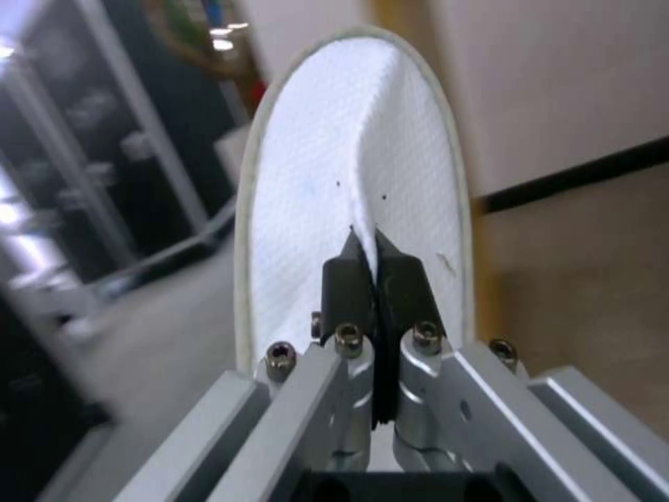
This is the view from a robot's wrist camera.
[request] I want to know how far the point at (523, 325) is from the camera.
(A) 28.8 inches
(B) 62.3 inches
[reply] A
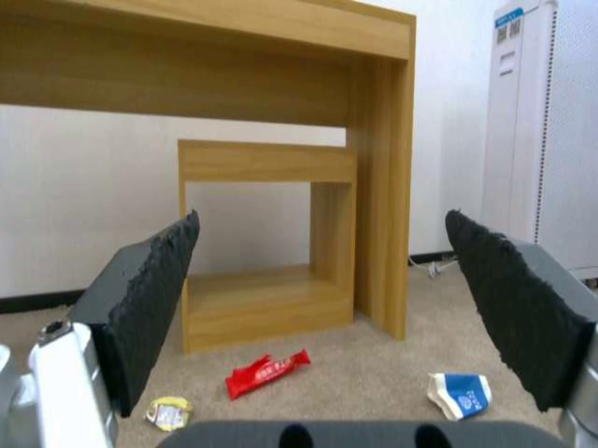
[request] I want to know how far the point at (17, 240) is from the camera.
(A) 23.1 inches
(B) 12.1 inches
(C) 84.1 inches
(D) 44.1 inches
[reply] D
